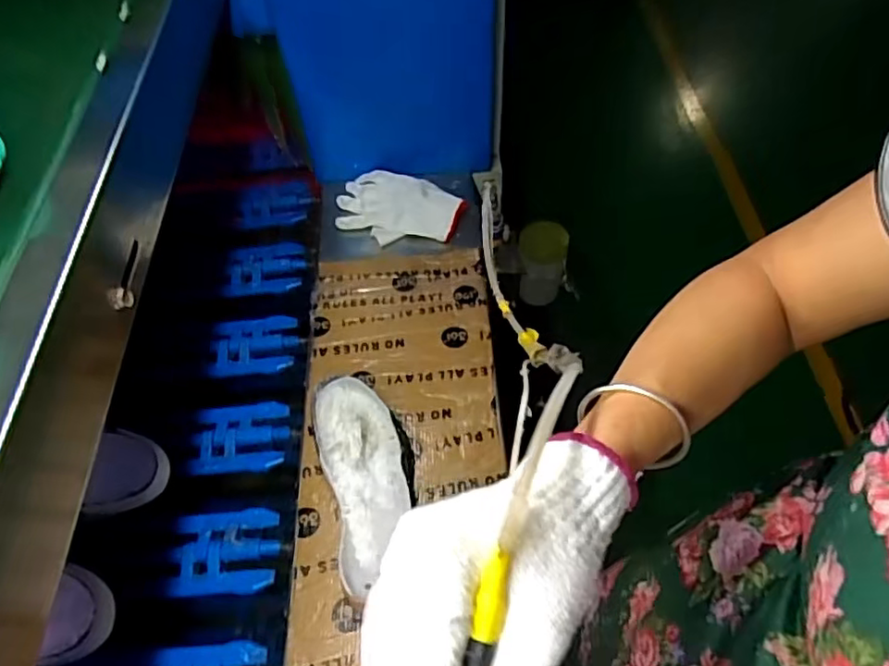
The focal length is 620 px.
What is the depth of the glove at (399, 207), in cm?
93.2
